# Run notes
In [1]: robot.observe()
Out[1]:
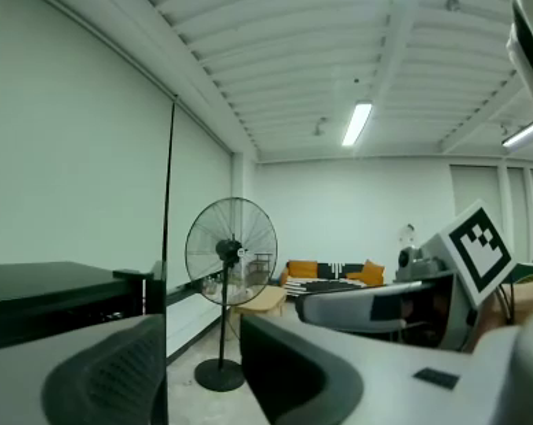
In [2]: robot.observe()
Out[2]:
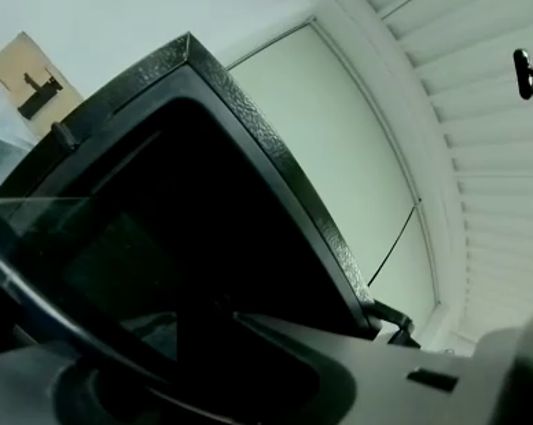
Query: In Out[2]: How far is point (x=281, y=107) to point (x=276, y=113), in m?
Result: 0.05
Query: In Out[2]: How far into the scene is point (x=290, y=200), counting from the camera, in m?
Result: 0.16
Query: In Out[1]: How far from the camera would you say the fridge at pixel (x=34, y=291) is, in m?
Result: 0.18
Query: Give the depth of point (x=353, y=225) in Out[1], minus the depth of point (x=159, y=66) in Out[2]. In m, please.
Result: 3.78
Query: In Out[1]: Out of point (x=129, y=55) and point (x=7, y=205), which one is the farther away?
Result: point (x=129, y=55)
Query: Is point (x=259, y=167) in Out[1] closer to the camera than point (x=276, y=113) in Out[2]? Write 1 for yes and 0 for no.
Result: 0
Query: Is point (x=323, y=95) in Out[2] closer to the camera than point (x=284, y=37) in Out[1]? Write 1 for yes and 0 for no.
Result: 1
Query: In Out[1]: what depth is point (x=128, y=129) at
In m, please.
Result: 1.22
